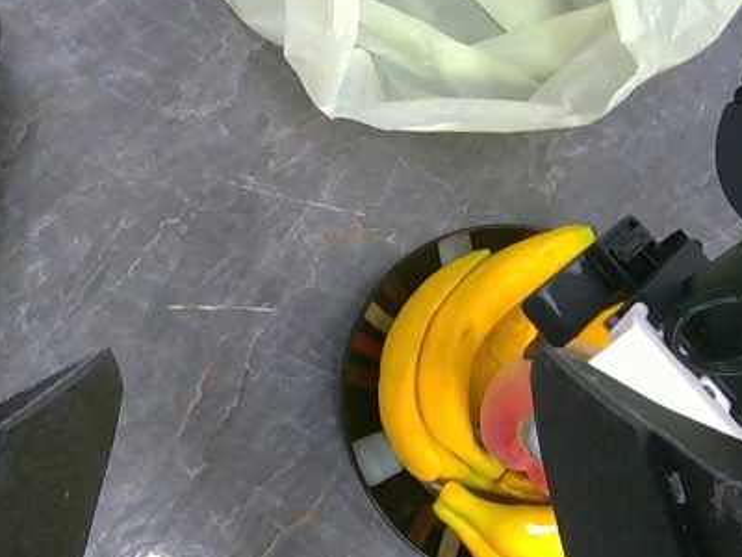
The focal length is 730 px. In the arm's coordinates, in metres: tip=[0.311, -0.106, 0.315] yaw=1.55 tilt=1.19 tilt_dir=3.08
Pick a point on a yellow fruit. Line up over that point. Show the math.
Yellow fruit: pixel (429, 463)
Where the gripper would land: (279, 459)
Error right in the picture ≈ 0.080 m
Error up in the picture ≈ -0.004 m
Picture right, in the arm's axes = (cos(yaw), sin(yaw)) = (cos(1.55), sin(1.55)) = (0.021, 1.000)
Picture up, in the arm's axes = (-sin(yaw), cos(yaw)) = (-1.000, 0.021)
Move = error right · picture right + error up · picture up = 0.080 · (0.021, 1.000) + (-0.004) · (-1.000, 0.021) = (0.006, 0.080) m
New position = tip + move = (0.311, -0.106) + (0.006, 0.080) = (0.317, -0.026) m
Distance to move = √(0.006² + 0.080²) = 0.080 m
Lined up before moving (within 0.02 m)? 0.080 ≥ 0.02, so no
